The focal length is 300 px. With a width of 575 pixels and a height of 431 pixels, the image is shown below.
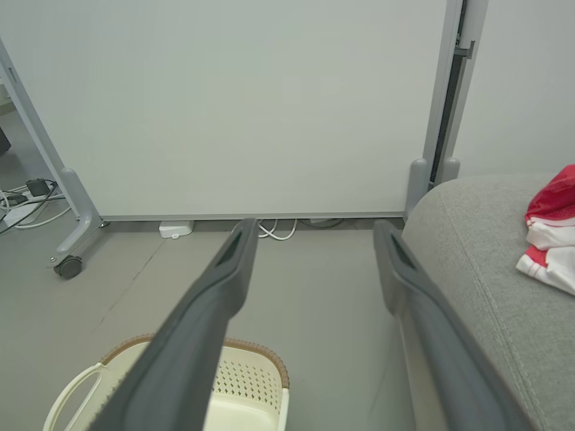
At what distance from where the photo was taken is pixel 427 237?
37.8 centimetres

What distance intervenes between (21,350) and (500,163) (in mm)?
1193

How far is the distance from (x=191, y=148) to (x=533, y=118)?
2.685ft

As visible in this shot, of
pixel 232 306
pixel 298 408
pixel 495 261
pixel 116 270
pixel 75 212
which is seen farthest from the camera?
pixel 75 212

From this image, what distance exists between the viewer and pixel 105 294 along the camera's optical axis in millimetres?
782

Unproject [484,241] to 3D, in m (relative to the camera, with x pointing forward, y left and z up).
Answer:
(0.299, -0.215, -0.029)

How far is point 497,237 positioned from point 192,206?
2.525 feet

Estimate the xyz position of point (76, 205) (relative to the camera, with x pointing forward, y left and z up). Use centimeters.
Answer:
(90.3, 61.2, 3.1)

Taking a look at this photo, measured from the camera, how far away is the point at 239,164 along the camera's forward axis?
0.776m

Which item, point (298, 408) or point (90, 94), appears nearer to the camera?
point (298, 408)

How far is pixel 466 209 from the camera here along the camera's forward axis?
1.161ft

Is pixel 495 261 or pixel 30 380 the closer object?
pixel 495 261

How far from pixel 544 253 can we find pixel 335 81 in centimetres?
51.5

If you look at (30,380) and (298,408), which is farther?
(30,380)

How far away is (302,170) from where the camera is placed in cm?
76.0

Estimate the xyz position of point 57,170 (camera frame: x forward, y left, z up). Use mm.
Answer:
(863, 639, 125)

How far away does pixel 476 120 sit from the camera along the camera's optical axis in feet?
2.052

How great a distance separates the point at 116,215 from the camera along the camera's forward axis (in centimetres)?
93.8

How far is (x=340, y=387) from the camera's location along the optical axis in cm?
52.3

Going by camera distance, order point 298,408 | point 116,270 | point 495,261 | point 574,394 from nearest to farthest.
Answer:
point 574,394
point 495,261
point 298,408
point 116,270

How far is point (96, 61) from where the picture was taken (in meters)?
0.669

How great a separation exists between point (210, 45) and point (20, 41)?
0.434 meters

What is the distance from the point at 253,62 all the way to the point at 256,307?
54.2 cm
